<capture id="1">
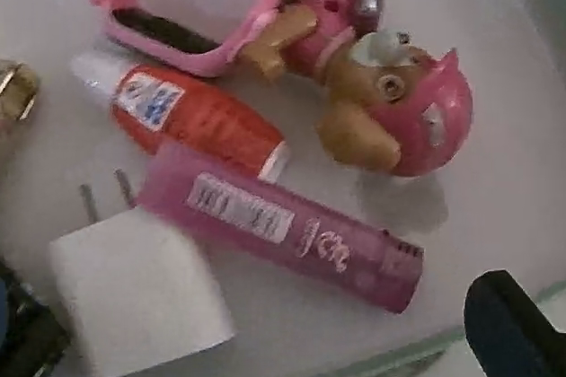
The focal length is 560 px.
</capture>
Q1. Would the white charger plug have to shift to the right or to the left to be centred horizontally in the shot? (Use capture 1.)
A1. Right

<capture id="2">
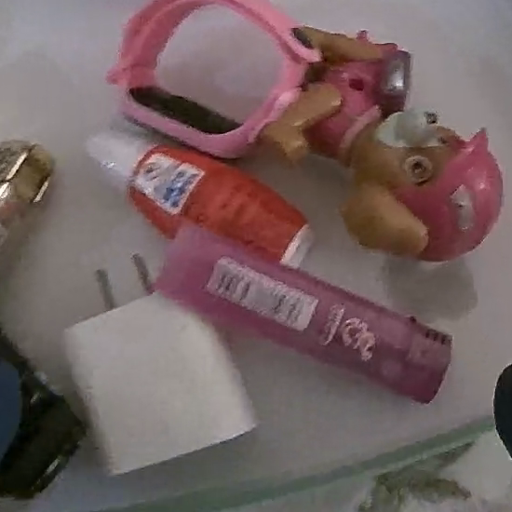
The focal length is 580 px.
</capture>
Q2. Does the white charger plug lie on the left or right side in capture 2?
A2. Left

